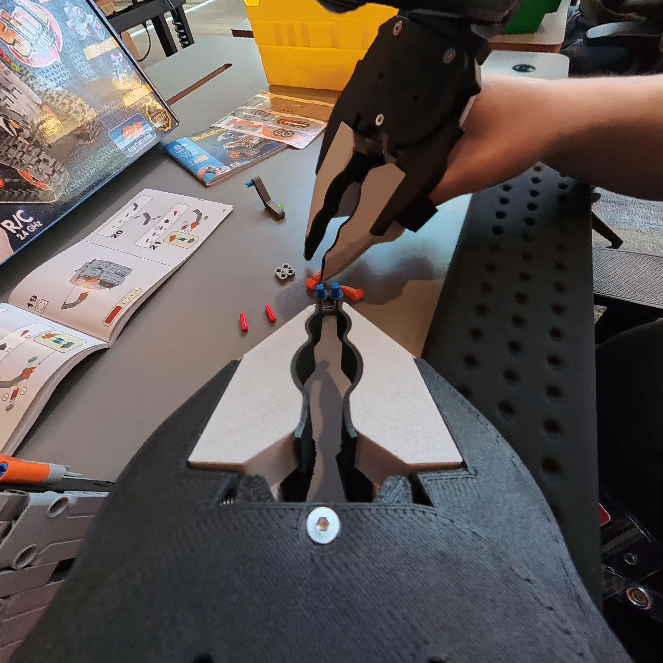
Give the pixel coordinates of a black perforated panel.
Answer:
[520, 323]

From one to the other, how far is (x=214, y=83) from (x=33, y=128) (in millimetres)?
359

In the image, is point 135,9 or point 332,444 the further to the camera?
point 135,9

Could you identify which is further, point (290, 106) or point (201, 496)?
point (290, 106)

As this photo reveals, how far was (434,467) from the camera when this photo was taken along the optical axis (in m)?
0.064

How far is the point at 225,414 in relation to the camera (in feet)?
0.250

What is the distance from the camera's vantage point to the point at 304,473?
0.166 metres

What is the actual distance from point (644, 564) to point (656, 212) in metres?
1.878

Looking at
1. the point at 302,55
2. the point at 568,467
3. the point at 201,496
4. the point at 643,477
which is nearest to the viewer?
the point at 201,496

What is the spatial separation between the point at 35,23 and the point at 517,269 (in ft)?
1.578

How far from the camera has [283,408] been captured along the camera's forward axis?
0.256 ft

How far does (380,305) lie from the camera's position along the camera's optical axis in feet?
0.747

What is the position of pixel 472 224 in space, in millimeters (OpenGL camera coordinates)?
(123, 93, -242)

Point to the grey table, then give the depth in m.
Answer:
(179,376), 0.205 m

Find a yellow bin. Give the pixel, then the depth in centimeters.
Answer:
(305, 46), 41.7 centimeters

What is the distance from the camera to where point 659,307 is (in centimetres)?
32.5

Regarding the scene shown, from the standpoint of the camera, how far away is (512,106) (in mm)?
173

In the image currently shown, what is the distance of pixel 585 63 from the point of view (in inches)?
26.50

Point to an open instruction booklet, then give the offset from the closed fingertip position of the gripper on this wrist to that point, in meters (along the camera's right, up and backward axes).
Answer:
(107, 265), offset (-0.209, 0.047, -0.108)

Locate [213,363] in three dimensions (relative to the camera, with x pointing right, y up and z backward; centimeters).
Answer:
(-8.9, -2.4, -21.0)

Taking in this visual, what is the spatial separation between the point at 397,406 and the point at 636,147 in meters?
0.266

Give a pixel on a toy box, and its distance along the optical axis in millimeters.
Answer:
(54, 107), 270 millimeters
